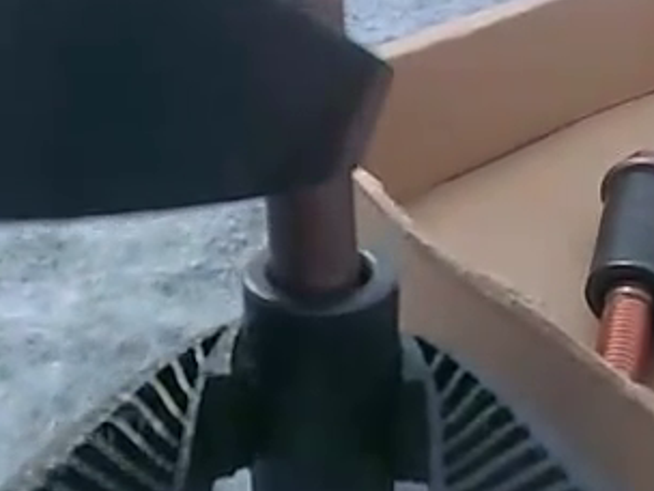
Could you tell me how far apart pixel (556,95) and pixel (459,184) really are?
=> About 0.040 meters.
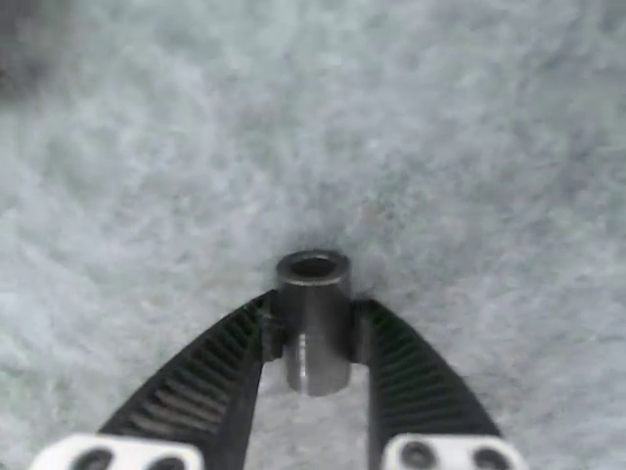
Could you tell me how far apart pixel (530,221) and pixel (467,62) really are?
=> About 0.043 meters.
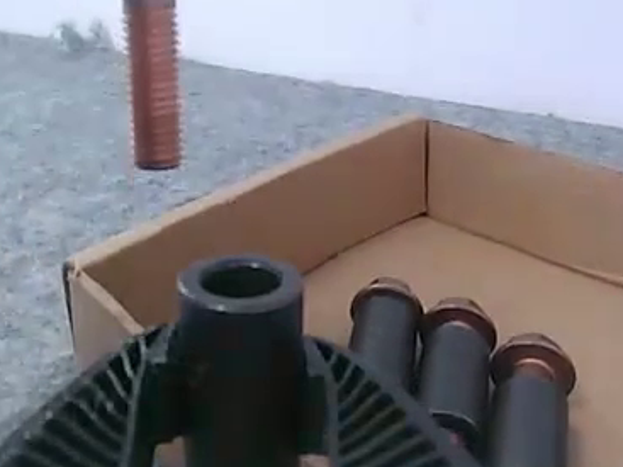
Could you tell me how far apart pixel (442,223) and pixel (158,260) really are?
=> About 0.127 meters.
